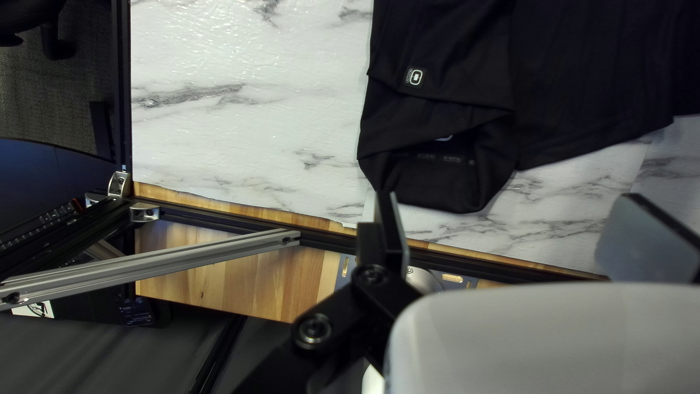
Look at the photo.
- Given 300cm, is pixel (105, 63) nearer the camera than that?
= yes
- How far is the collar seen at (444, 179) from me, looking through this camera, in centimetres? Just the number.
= 46.4
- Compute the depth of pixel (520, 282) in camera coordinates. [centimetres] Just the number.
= 49.8
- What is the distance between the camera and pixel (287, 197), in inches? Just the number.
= 19.5
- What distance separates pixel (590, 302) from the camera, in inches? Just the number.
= 3.0
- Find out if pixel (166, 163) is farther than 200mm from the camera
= yes
